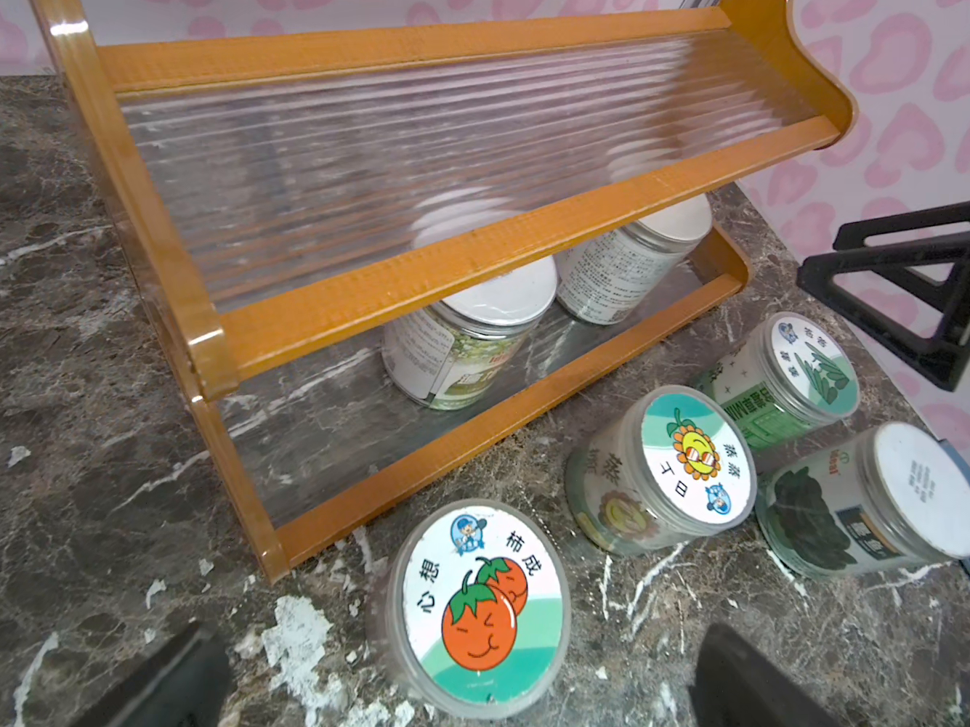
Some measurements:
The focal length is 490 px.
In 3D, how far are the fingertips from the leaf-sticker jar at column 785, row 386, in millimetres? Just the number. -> 344
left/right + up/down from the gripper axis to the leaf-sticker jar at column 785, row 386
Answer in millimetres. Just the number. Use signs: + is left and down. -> [-233, 77]
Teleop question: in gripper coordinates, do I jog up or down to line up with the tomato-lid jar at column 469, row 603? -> down
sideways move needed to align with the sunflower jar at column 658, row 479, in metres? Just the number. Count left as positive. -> -0.113
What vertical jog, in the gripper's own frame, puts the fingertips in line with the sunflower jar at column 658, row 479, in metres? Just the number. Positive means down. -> 0.085
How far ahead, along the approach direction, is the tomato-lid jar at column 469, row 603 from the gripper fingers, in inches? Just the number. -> 3.3
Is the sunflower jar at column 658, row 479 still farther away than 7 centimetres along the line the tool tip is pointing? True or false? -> true
